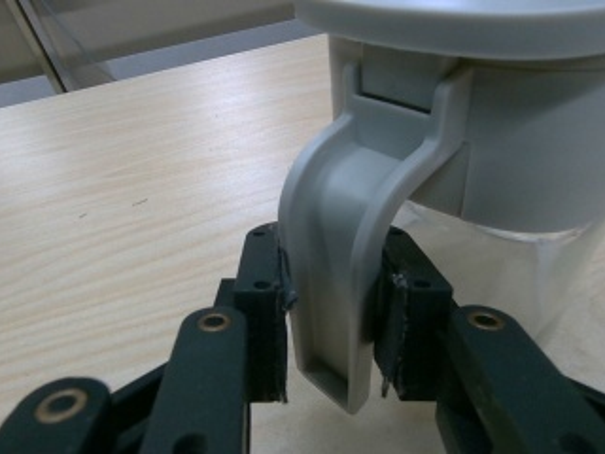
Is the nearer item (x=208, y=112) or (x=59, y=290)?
(x=59, y=290)

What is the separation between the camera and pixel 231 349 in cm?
6.3

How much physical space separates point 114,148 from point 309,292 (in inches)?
9.22

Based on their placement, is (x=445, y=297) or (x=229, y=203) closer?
(x=445, y=297)

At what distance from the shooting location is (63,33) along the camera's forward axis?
1.310 meters

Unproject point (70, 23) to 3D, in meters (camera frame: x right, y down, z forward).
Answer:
(-0.753, -0.661, 1.304)

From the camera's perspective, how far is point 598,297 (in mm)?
157

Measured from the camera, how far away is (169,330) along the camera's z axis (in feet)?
0.536

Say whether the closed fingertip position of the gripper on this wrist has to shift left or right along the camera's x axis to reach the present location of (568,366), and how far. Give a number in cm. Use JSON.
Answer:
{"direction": "right", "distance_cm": 8.2}

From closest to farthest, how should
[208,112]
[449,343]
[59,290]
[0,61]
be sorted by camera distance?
[449,343]
[59,290]
[208,112]
[0,61]

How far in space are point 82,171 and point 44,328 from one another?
0.400ft

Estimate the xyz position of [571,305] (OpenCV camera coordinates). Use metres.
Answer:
(0.101, 0.029, 0.156)

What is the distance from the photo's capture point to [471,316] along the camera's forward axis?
0.232 ft

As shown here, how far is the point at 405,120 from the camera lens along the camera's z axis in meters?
0.072

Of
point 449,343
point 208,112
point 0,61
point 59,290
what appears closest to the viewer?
point 449,343

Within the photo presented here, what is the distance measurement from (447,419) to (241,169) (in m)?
0.195

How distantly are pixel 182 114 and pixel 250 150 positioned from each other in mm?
81

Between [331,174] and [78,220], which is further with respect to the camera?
[78,220]

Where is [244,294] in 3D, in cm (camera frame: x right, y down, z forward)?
(-1.0, 1.2, 7.4)

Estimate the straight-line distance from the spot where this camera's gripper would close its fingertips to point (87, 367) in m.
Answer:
0.107

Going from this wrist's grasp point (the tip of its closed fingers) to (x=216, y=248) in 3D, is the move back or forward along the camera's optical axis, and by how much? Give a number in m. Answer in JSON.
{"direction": "forward", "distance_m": 0.082}

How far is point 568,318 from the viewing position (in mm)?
152

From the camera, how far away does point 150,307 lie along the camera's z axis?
0.567 feet

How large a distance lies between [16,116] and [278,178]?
0.250 m

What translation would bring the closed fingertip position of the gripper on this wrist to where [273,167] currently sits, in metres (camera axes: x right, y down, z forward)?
(-0.024, -0.042, 0.127)

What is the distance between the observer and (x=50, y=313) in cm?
17.5

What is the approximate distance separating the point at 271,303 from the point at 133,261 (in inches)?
5.53
